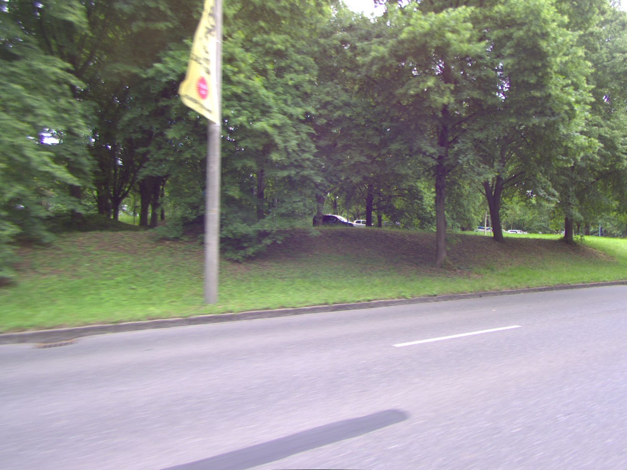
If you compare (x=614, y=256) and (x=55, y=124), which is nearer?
(x=55, y=124)

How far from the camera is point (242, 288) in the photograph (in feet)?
33.7

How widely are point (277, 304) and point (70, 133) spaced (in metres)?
8.03

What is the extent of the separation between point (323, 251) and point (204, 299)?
7.08 meters

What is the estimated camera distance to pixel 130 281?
9.96 m

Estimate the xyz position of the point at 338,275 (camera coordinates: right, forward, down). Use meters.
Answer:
(0.81, 12.34, 1.26)

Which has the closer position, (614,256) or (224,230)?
(224,230)

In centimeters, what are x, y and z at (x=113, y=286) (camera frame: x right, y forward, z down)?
(-490, 958, 121)

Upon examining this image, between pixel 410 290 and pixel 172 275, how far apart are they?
6.53 m

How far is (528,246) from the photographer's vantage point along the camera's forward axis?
2247 centimetres

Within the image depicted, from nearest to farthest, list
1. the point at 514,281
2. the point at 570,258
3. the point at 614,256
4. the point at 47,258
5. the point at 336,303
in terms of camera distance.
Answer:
the point at 336,303
the point at 47,258
the point at 514,281
the point at 570,258
the point at 614,256

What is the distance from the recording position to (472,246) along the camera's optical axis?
1988cm

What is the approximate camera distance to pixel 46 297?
8.23 metres

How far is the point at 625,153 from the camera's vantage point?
63.9ft

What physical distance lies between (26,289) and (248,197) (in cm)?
626

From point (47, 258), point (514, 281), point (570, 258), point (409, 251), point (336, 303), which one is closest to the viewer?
point (336, 303)

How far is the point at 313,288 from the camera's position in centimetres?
1029

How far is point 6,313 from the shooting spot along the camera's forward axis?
22.4 ft

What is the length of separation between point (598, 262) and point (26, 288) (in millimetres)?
25884

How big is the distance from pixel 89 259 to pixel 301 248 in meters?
6.87

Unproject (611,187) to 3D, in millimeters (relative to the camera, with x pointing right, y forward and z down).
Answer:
(17581, 22443, -2708)

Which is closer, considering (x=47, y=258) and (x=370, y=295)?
(x=370, y=295)

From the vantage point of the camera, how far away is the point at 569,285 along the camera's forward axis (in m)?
13.8
